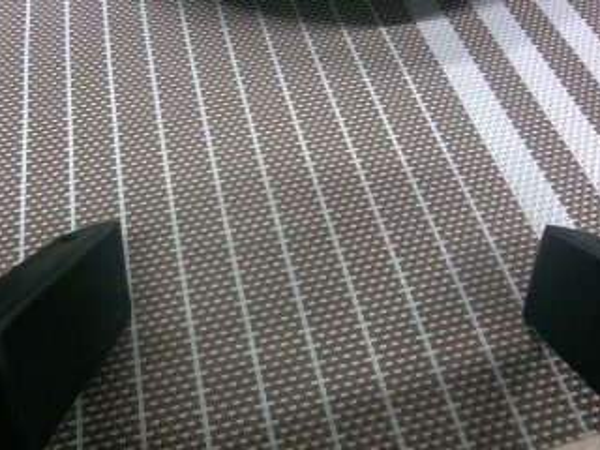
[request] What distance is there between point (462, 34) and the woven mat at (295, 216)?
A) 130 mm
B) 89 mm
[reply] B
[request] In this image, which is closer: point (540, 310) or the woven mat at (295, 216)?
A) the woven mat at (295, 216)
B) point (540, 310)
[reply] B
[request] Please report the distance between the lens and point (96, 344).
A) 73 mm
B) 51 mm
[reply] A
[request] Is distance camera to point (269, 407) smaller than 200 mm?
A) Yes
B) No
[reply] A
